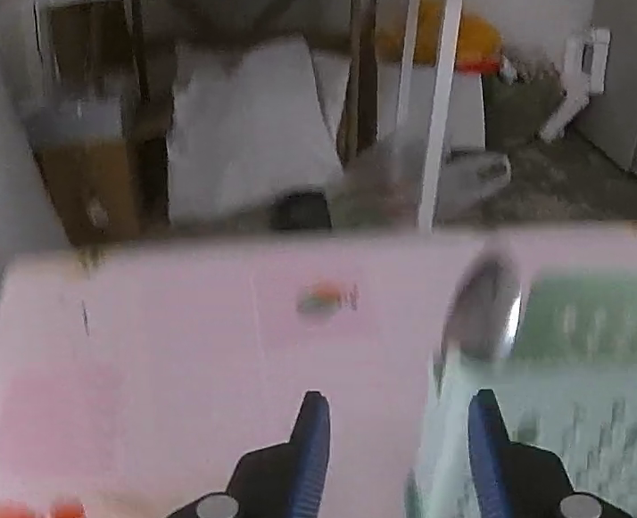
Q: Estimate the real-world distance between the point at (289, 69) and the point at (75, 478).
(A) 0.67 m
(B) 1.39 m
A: (B) 1.39 m
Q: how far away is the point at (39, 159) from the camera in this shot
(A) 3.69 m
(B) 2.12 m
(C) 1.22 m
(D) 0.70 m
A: (C) 1.22 m
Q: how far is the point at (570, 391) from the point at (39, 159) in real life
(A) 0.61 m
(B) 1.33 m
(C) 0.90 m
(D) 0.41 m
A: (B) 1.33 m
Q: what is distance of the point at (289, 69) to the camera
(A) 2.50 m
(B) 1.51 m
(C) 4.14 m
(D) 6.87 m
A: (B) 1.51 m
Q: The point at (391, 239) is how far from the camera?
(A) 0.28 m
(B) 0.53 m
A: (B) 0.53 m
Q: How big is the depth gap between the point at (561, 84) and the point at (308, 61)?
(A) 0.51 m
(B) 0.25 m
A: (A) 0.51 m
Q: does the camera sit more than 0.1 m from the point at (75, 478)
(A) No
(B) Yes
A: (B) Yes
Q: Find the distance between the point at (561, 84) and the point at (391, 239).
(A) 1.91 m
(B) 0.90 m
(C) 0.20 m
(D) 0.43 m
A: (A) 1.91 m
